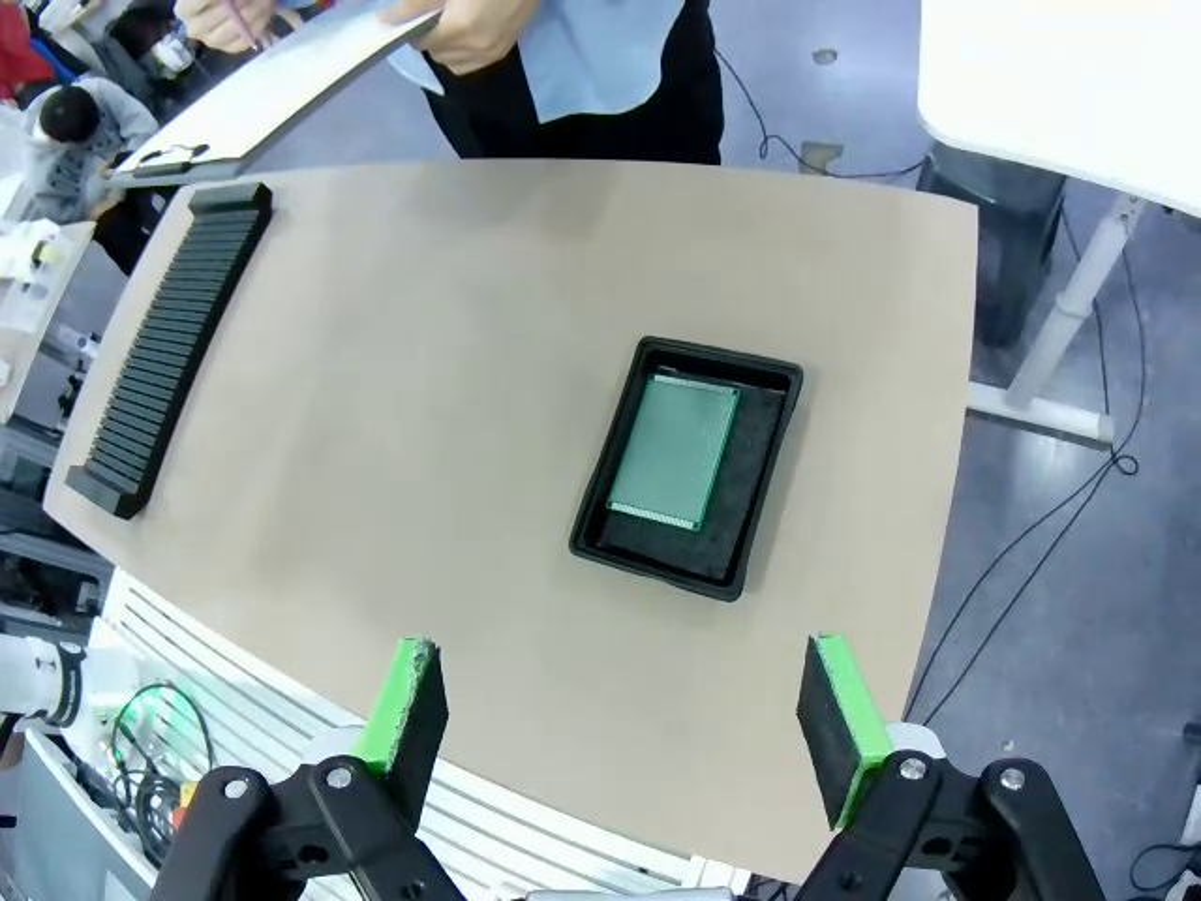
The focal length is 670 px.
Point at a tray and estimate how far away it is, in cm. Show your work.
Pixel: (753, 509)
Endpoints: (652, 577), (718, 350)
Size in the image = √((718 − 652)² + (577 − 350)²) = 236 px
Actual size ≈ 18.5 cm
Depth = focal length × actual size ÷ size in the image = 670 × 18.5 ÷ 236 = 52.5 cm
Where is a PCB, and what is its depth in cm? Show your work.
Pixel: (672, 453)
Endpoints: (652, 518), (694, 384)
Size in the image = √((694 − 652)² + (518 − 384)²) = 140 px
Actual size ≈ 11.5 cm
Depth = focal length × actual size ÷ size in the image = 670 × 11.5 ÷ 140 = 55.0 cm
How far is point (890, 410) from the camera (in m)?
0.499
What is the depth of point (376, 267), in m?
0.713
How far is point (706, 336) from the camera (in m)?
0.566
